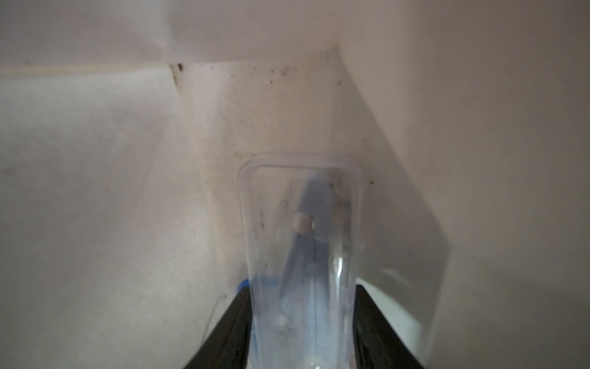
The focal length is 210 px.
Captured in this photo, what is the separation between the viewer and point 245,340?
0.249 feet

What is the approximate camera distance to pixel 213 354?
6.1 cm

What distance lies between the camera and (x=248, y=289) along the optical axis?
0.293 ft

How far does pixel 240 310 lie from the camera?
0.077 meters

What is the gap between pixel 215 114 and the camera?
86mm

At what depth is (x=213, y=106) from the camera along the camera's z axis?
0.277 feet

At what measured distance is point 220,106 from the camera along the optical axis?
0.276ft

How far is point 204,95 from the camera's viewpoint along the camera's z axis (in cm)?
8.3

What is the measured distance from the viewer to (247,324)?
0.077 meters
